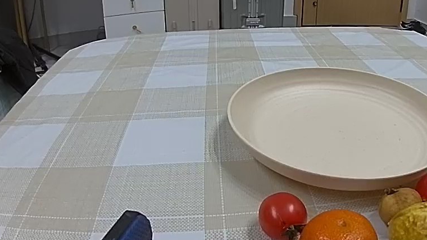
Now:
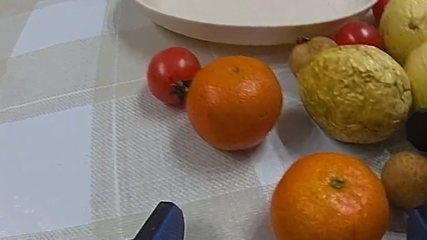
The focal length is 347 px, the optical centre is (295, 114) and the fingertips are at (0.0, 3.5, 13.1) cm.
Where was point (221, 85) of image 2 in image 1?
[333, 237]
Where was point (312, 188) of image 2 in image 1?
out of view
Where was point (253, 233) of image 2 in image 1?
out of view
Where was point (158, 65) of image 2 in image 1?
[270, 208]
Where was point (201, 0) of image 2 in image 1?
[296, 141]
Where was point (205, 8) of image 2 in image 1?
[302, 152]
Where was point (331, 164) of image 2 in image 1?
out of view
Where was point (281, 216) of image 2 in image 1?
out of view
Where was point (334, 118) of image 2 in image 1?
out of view
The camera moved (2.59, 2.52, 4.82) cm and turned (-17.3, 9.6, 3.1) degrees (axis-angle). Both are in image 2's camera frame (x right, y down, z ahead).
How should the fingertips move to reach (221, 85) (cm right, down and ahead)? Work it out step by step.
In image 1: (333, 237)
Lens distortion: small
Corrected for the turn = (333, 237) rotated by (17.3, -9.6, -3.1) degrees = (277, 126)
Parallax in x = 277 - 221 = 56 px
Pixels from centre = 277 - 295 = -18 px
Depth = (focal length * move right - pixels from centre * move ahead) / parallax = (347 * 2.59 - (-18) * 4.82) / 56 = (898.73 - (-86.76)) / 56 = 985.49 / 56 = 17.6 cm
Right of the camera = (x - centre x) * depth / focal length = (221 - 295) * 17.6 / 347 = -3.8 cm
Down from the camera = (y - centre y) * depth / focal length = (85 - 114) * 17.6 / 347 = -1.5 cm
From the fingertips = (right, down, depth) - fingertips = (-3.8, -1.5, 17.6) - (0.0, 3.5, 13.1) = (-3.8, -5.0, 4.5) cm
Between the fingers? no
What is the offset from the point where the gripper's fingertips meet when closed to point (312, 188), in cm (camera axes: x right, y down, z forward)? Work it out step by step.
In image 1: out of view, so can't triangulate
Estimated depth ~ 13.1 cm
Right of the camera = (x - centre x) * depth / focal length = (312 - 295) * 13.1 / 347 = 0.6 cm
Down from the camera = (y - centre y) * depth / focal length = (188 - 114) * 13.1 / 347 = 2.8 cm
From the fingertips = (right, down, depth) - fingertips = (0.6, 2.8, 13.1) - (0.0, 3.5, 13.1) = (0.6, -0.7, 0.0) cm
Between the fingers? yes
